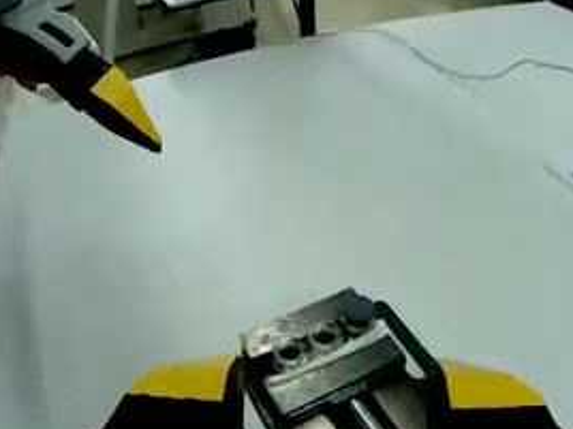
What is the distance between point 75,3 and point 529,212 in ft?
8.681

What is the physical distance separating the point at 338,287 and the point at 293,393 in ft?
0.404

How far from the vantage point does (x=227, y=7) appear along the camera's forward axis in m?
2.508

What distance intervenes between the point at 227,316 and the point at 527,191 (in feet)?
1.013

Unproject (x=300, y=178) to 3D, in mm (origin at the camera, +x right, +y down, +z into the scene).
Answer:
(14, -36, 448)

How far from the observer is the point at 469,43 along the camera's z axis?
69.5cm

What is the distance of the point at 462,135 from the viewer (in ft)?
1.598

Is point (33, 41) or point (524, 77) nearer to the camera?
point (33, 41)

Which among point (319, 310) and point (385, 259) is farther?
point (385, 259)

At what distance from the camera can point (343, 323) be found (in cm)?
26.3

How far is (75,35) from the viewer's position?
0.714 ft

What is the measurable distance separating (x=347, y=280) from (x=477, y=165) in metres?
0.207

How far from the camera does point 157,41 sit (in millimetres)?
2667

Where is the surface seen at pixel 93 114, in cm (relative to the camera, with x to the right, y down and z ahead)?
(-10.6, -5.1, 22.6)

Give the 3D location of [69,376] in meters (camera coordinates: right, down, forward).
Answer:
(-0.158, 0.123, 0.291)

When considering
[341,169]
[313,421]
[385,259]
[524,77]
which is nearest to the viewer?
[313,421]

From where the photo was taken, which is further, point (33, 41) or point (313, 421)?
point (313, 421)

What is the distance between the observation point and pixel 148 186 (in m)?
0.450

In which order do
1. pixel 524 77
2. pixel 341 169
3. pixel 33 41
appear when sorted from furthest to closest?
pixel 524 77 → pixel 341 169 → pixel 33 41

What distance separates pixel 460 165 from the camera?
44.7 cm

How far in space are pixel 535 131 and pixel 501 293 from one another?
26.6cm

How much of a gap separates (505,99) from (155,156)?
0.454 m

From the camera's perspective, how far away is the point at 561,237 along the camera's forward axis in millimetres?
359
